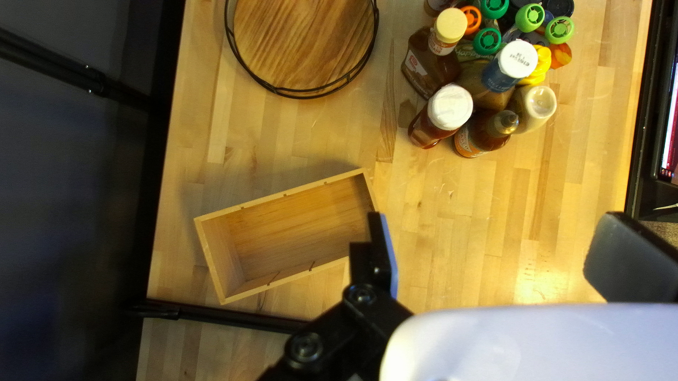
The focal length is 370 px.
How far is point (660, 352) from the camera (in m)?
0.070
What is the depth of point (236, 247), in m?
0.610
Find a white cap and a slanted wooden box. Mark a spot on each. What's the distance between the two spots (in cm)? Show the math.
White cap: pixel (450, 102), depth ≈ 46.5 cm
Slanted wooden box: pixel (279, 237), depth ≈ 61.4 cm
Gap in the image plane ≈ 30.2 cm
Depth gap = 61.4 − 46.5 = 14.9 cm
Straight-line distance = √(gap in the image plane² + depth gap²) = √(30.2² + 14.9²) = 33.7 cm
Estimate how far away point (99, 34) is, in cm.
66.8
